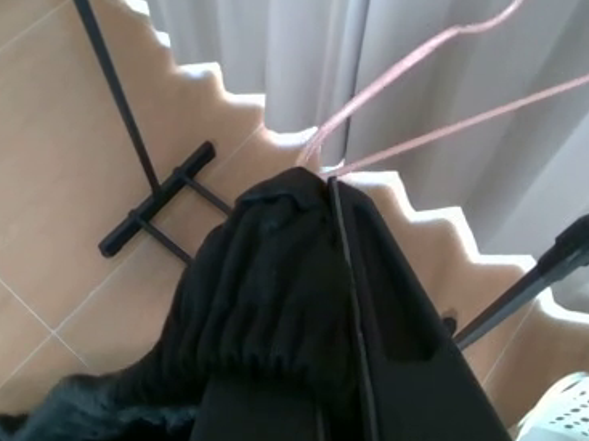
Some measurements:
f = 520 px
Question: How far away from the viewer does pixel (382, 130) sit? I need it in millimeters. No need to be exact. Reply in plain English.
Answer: Its depth is about 1171 millimetres.

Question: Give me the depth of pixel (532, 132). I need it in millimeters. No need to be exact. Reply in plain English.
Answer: I'd say 916 millimetres.

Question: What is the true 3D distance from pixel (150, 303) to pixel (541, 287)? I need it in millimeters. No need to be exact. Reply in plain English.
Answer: I'd say 945 millimetres.

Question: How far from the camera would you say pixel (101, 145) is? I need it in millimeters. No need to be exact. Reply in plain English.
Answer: That's 1426 millimetres.

